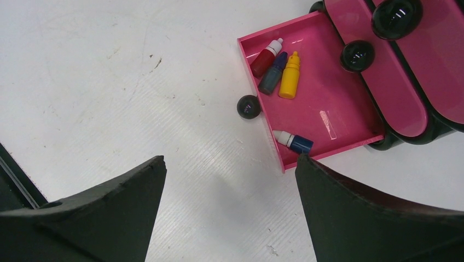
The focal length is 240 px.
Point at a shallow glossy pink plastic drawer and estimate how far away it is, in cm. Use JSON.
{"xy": [331, 114], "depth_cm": 30.0}
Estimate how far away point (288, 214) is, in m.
0.293
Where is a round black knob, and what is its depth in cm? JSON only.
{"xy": [396, 16], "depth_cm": 16.2}
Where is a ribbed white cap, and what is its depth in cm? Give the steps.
Position in the image: (284, 137)
Endpoints: (273, 133), (292, 141)
Span in the image = √((292 - 273)² + (141 - 133)²) = 21 px
True span ≈ 2.6 cm
Distance from the camera = focal length × true span / span in the image = 240 × 2.6 / 21 = 29.7 cm
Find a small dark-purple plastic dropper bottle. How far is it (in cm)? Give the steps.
Position in the image: (273, 76)
Endpoints: (262, 92), (287, 54)
Span in the image = √((287 - 262)² + (92 - 54)²) = 45 px
True span ≈ 5.9 cm
Distance from the camera = focal length × true span / span in the image = 240 × 5.9 / 45 = 31.5 cm
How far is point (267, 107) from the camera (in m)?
0.311
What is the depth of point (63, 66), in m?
0.340
